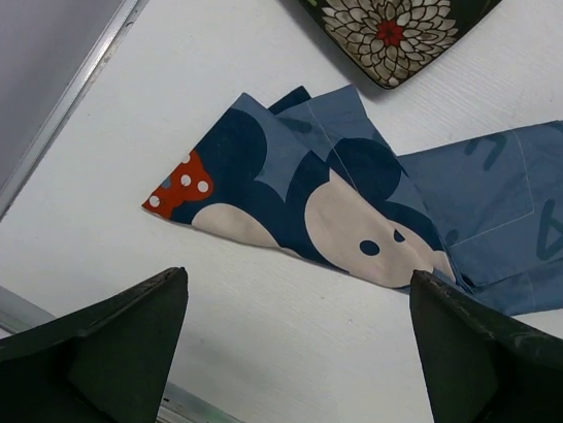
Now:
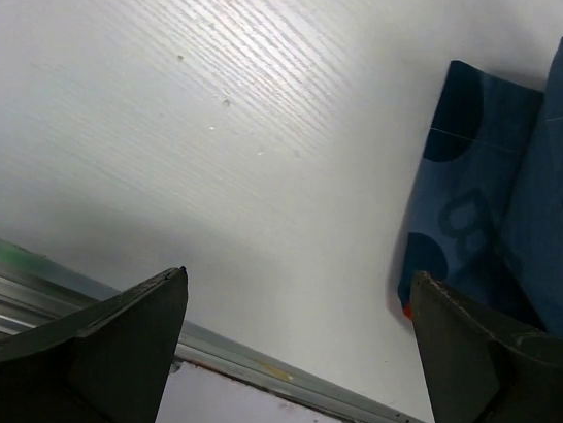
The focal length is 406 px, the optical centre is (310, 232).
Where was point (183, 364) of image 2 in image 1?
out of view
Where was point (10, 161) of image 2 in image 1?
[235, 366]
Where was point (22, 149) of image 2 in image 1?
[241, 358]
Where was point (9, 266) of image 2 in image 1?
out of view
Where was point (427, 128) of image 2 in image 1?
hidden
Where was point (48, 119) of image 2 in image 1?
[255, 341]
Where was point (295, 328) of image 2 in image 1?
out of view
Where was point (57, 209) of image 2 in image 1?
[256, 393]
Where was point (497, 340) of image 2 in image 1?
on the gripper
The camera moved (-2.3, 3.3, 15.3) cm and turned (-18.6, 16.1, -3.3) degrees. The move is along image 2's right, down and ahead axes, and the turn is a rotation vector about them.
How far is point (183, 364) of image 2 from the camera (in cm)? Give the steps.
In image 1: out of view, so can't triangulate
Depth by eye ≈ 27.5 cm
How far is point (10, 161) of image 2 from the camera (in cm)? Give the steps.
In image 1: (235, 366)
Lens distortion: small
Without the rotation = (235, 366) rotated by (18.6, -16.1, 3.3) degrees = (109, 227)
Shift in x = 109 - 10 = 99 px
Pixels from centre = 109 - 310 = -201 px
Depth = (focal length × move right - pixels from centre × move ahead) / shift = (406 × (-2.3) - (-201) × 15.3) / 99 = (-933.8 - (-3075.3)) / 99 = 2141.5 / 99 = 21.6 cm
